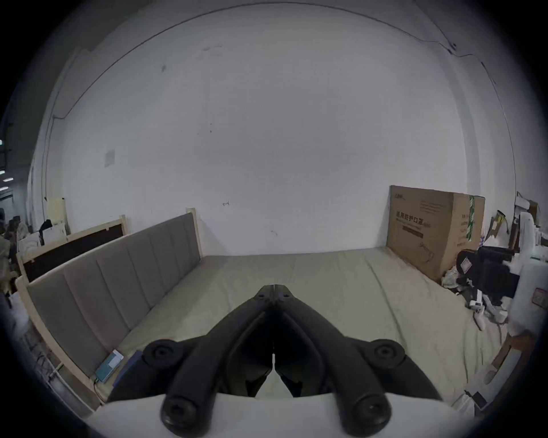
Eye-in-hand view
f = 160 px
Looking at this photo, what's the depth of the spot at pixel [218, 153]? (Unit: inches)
40.9in.
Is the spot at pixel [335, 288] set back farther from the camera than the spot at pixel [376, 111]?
No.
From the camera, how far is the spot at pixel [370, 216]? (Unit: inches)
42.9in.
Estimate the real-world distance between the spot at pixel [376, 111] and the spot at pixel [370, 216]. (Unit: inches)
32.6in.
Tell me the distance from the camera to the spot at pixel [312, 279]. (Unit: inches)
31.9in.
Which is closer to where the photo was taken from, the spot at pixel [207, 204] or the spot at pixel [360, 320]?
The spot at pixel [360, 320].
